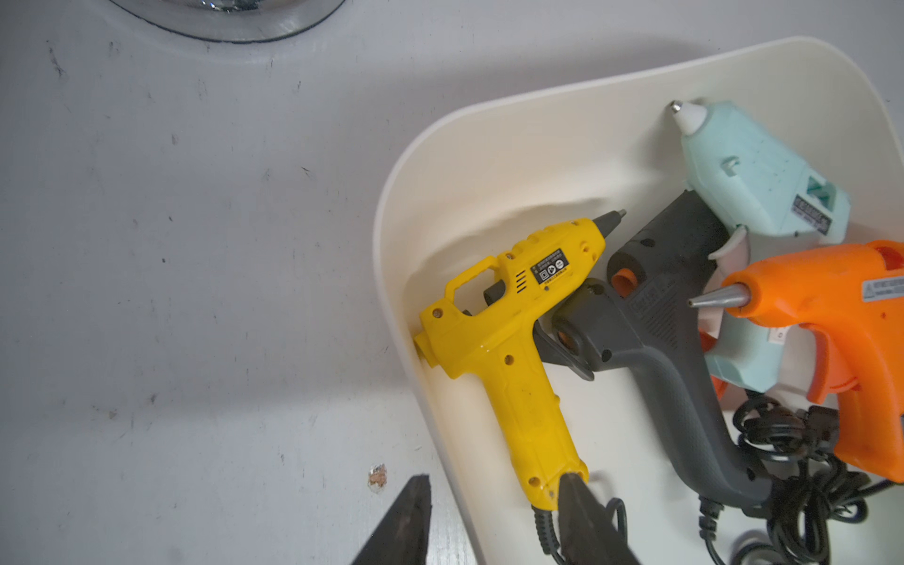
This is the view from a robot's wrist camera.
Is the orange gun at (833, 289) positioned to the left or right of the gripper in this frame?
A) left
B) right
B)

distance gripper fingertips→the pale blue gun at (786, 210)?
A) 276 millimetres
B) 195 millimetres
C) 137 millimetres
D) 391 millimetres
B)

What move do the gripper fingers need, in their own frame, to reach the yellow gun at (485, 344) (mm)? Roughly is fine.
right: 10 millimetres, up: 1 millimetre, forward: 57 millimetres

How far does the hand have to reach forward to get level with the orange gun at (833, 289)?
A) 66 millimetres
B) 45 millimetres
A)

Teleop check: in the wrist view, should I jog up or down to line up with the orange gun at (833, 289), and how far?
A) down: 24 millimetres
B) up: 24 millimetres
B)

